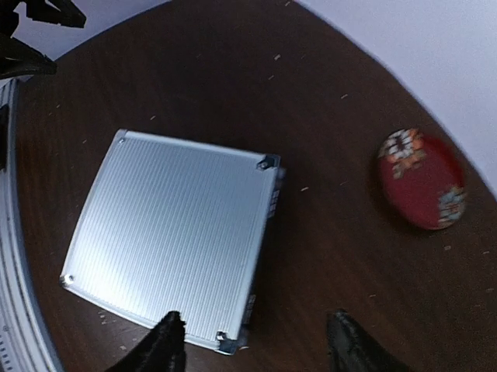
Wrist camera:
need to line the fingers up with the silver square aluminium case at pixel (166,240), which way, left or right?
(A) right (B) left
=> B
What advance is still needed to bring the fingertips level with the silver square aluminium case?
(A) 13.8 cm (B) 26.2 cm
=> A
